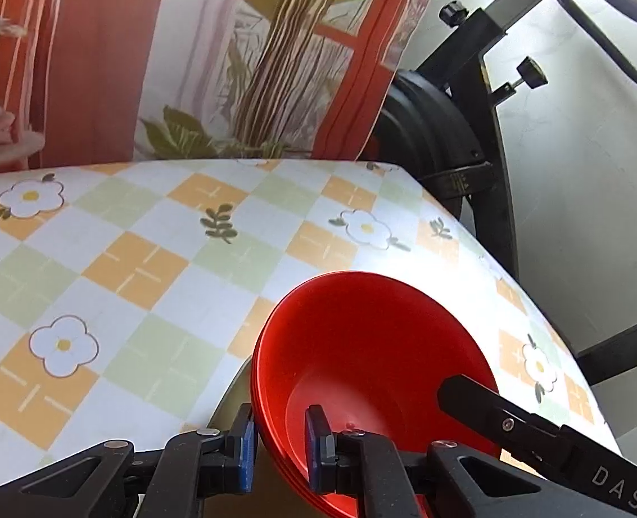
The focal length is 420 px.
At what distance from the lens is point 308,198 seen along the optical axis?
418mm

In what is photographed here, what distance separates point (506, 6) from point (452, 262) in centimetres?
48.7

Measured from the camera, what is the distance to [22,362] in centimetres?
19.0

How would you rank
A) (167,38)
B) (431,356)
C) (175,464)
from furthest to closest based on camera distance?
1. (167,38)
2. (431,356)
3. (175,464)

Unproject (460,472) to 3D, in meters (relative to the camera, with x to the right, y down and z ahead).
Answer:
(0.031, 0.043, 0.076)

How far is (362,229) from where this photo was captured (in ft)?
1.362

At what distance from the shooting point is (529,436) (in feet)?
0.434

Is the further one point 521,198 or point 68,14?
point 521,198

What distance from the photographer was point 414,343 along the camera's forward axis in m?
0.199

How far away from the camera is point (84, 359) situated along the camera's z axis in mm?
210

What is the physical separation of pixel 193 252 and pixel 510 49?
35.41 inches

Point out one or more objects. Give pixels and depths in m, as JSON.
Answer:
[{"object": "red bowls", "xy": [371, 366], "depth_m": 0.206}]

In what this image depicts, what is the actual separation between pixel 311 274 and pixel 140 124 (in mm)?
298

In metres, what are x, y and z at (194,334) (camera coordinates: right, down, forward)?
(-0.078, 0.047, 0.255)

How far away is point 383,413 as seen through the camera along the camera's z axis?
20.2 cm

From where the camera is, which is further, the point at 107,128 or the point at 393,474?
the point at 107,128

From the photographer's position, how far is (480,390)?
0.525 feet

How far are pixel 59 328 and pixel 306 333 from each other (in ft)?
0.499
